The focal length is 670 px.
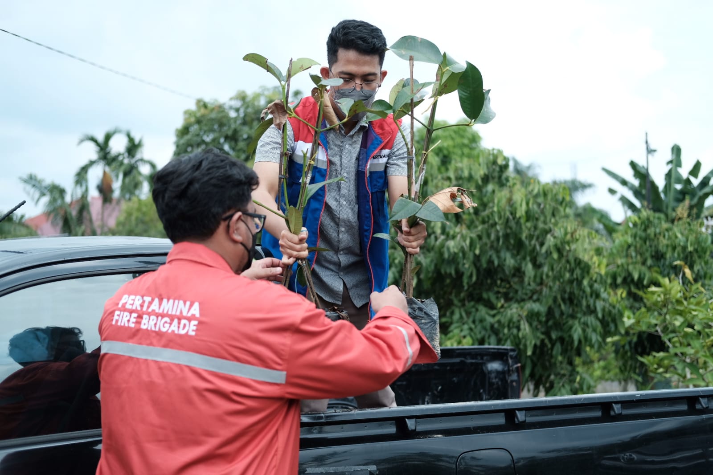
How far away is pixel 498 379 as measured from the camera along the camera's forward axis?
147 inches

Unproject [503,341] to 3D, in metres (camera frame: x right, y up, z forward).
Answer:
(1.21, -0.85, 5.52)

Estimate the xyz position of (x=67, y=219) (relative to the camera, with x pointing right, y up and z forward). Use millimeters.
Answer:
(-9793, 613, 22828)

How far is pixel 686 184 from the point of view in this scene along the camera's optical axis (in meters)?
15.1

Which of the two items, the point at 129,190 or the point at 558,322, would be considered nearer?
the point at 558,322

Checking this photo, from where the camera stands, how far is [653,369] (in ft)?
16.4

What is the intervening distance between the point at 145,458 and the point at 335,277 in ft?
3.98

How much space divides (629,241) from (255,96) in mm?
18170

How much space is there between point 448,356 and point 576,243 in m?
2.20

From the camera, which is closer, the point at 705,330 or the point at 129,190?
the point at 705,330

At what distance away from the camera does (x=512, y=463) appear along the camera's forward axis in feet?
6.42

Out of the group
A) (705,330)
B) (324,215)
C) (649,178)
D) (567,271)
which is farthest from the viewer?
(649,178)

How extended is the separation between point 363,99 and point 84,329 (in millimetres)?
1230

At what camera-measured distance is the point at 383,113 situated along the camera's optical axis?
2.13 meters

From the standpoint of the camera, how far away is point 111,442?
5.07ft

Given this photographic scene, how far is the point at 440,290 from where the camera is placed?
6.05 m

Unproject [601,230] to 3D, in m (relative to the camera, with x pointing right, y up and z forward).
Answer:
(7.92, 0.22, 21.77)

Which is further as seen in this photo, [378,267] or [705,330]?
[705,330]

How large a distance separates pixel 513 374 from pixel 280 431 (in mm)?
2470

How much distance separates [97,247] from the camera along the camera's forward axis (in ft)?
6.93

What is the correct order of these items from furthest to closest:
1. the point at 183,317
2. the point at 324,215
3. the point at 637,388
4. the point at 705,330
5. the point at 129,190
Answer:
the point at 129,190 → the point at 637,388 → the point at 705,330 → the point at 324,215 → the point at 183,317

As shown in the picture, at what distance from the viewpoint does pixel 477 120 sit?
219 cm

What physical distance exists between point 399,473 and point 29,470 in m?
0.99
